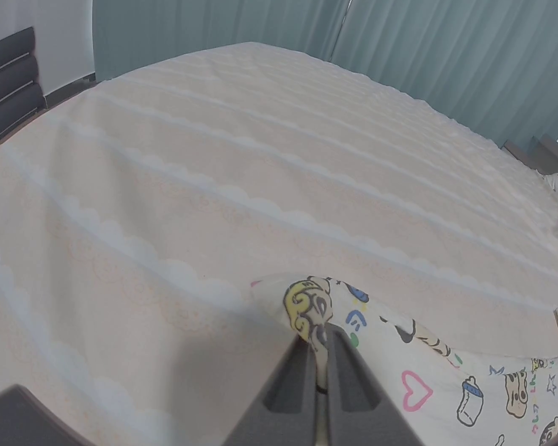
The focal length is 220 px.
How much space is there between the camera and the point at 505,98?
0.720 m

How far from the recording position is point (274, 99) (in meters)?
0.329

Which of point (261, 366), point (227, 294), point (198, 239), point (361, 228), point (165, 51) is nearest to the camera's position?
point (261, 366)

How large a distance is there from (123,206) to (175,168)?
55 millimetres

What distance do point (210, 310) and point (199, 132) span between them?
18.8 centimetres

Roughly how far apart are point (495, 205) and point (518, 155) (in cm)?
132.5

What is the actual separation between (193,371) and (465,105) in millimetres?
1495

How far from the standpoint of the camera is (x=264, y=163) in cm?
21.0

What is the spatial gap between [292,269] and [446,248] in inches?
6.31

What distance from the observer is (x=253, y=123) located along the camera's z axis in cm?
26.0

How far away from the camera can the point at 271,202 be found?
178mm

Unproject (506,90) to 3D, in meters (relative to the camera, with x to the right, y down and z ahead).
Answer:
(1.244, -0.757, 0.688)

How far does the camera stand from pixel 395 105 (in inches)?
20.05

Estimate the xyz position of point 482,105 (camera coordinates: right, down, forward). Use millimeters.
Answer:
(1129, -674, 808)

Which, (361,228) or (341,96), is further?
(341,96)

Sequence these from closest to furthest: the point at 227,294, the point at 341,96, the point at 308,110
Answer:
the point at 227,294, the point at 308,110, the point at 341,96

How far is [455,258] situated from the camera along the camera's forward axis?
0.172 m

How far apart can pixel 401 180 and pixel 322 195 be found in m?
0.125

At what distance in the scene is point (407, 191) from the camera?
0.228m

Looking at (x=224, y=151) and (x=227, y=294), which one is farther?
(x=224, y=151)

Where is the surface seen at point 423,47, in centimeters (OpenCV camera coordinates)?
(67.0, -87.1, 72.7)

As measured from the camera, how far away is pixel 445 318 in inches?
5.07

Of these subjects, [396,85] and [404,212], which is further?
[396,85]
